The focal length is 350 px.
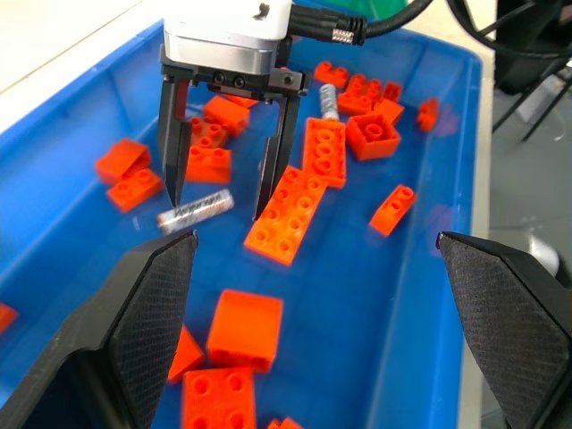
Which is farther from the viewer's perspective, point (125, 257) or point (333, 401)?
point (333, 401)

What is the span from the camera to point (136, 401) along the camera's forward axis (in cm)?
6.4

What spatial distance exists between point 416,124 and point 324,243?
0.495ft

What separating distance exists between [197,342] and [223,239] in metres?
0.063

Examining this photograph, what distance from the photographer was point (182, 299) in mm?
88

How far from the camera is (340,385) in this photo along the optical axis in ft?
0.580

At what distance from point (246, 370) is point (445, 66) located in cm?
28.1

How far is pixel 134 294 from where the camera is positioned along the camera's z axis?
6.6 cm

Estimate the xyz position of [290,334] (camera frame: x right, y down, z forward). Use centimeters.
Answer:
(0.3, 6.3, 18.9)

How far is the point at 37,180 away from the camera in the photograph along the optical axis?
7.30 inches

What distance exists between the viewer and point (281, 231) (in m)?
0.209

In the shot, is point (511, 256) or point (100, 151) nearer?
point (511, 256)

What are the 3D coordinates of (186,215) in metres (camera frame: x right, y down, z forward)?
(-0.060, -0.001, 0.213)

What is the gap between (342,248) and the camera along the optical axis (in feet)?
0.735

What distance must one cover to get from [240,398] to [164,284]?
97 mm

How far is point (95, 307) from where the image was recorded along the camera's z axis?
2.47 inches

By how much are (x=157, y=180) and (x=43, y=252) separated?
75mm

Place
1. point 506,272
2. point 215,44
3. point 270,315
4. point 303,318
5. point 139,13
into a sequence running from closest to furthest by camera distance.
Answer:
point 506,272
point 215,44
point 270,315
point 303,318
point 139,13

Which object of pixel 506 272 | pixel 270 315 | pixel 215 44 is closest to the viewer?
pixel 506 272

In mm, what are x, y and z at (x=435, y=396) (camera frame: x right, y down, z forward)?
(55, 66, 127)

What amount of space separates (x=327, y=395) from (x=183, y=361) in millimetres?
72

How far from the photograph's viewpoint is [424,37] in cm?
28.5

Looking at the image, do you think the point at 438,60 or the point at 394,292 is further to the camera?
the point at 438,60
